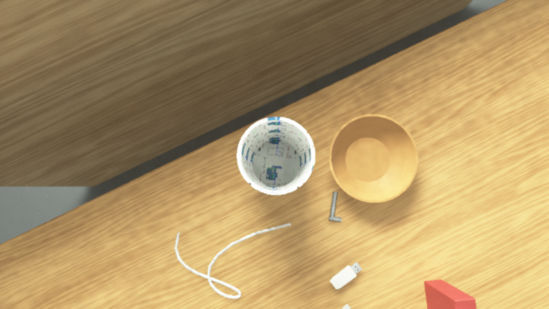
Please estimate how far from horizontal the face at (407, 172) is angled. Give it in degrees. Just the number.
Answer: 61
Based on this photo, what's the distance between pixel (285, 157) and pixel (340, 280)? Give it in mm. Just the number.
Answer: 194
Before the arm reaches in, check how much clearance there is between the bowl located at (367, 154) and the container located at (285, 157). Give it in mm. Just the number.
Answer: 33
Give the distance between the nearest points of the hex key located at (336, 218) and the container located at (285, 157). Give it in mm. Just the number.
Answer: 55
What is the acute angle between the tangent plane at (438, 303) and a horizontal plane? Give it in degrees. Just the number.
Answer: 90
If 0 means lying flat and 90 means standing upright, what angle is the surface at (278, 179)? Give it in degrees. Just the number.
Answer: 0
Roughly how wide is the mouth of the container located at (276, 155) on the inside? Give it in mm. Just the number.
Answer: 80
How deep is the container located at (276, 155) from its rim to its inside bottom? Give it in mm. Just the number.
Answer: 138
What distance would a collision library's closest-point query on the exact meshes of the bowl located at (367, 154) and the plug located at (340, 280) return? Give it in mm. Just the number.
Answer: 94
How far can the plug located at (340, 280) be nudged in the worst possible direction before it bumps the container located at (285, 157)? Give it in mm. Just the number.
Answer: 144
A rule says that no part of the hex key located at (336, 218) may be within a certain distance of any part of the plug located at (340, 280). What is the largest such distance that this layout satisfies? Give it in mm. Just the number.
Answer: 61
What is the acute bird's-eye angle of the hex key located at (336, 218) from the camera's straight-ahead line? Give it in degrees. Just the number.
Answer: 12
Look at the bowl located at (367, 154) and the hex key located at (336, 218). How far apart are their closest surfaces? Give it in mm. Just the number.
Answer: 20
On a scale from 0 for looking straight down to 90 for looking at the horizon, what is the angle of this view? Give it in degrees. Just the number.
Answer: 5
